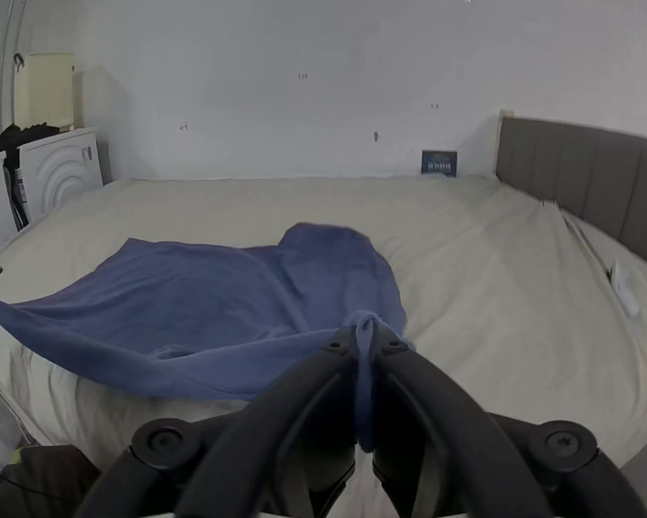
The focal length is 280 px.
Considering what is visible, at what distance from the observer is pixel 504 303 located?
1.317 ft

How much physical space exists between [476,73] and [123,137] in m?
1.98

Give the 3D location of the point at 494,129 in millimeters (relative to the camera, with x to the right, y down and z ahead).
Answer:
(820, -607, 1067)

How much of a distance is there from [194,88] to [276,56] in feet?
1.53

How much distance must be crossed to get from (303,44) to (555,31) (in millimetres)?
1308

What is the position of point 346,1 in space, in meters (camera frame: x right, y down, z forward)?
(0.059, -1.119, 0.869)

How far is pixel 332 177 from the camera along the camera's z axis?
1292mm

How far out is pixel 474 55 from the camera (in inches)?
35.67

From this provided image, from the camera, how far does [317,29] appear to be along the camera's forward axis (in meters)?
0.96

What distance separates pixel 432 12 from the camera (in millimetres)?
835

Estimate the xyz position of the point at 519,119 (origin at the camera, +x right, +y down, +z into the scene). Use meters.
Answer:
(0.792, -0.549, 0.844)

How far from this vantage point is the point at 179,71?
1107mm

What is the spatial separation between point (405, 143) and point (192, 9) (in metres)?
1.32

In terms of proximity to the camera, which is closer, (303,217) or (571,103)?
(303,217)

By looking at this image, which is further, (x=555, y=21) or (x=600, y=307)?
(x=555, y=21)

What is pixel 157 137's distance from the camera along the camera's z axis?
1.30 metres

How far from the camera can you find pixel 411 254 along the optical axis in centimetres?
56.2

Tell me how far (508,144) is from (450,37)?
0.57 m

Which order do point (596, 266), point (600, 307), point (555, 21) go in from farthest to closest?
point (555, 21)
point (596, 266)
point (600, 307)

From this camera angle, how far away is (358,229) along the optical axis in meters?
0.68

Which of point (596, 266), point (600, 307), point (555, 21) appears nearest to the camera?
point (600, 307)

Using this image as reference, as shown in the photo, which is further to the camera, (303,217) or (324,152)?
(324,152)

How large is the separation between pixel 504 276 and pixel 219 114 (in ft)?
4.48
